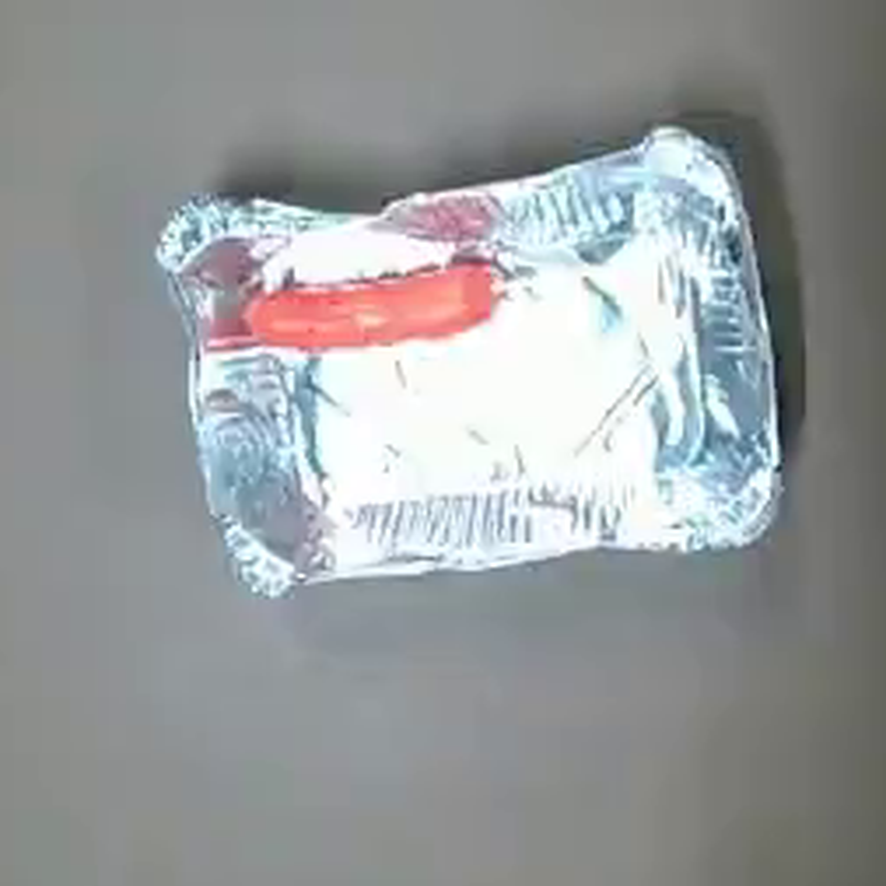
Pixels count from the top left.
Along the camera's viewing axis, the foil pan is 21 inches out.
To fit around the foil pan, the fingers should spread 6 inches.
At full length, the foil pan measures close to 9 inches.
